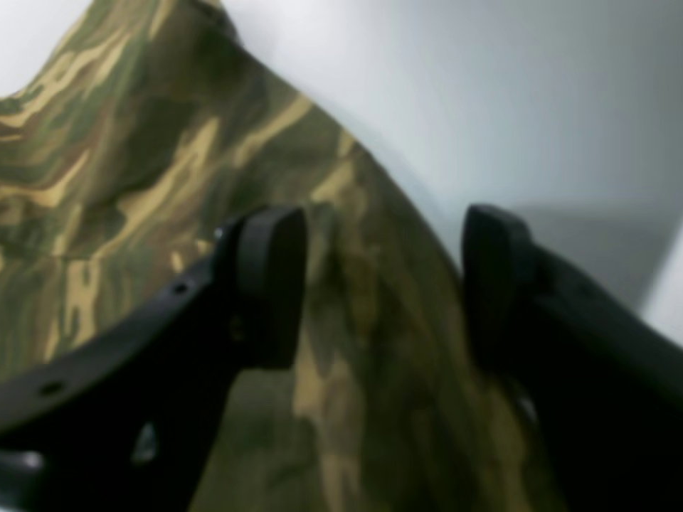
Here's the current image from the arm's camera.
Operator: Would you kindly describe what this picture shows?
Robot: A close-up, blurry view shows a camouflage-patterned piece of fabric on a pale surface, with two dark gripper fingers in the foreground.
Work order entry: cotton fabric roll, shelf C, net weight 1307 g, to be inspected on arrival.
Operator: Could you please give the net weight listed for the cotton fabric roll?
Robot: 1307 g
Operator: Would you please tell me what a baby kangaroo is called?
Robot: A joey
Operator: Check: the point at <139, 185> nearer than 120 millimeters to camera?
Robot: no
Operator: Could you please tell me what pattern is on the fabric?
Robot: Camouflage
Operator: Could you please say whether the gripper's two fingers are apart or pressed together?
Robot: The two fingers are apart.
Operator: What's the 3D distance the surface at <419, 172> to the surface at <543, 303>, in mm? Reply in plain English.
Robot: ~72 millimeters
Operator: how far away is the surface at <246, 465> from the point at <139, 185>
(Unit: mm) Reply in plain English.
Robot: It comes to 117 millimeters.
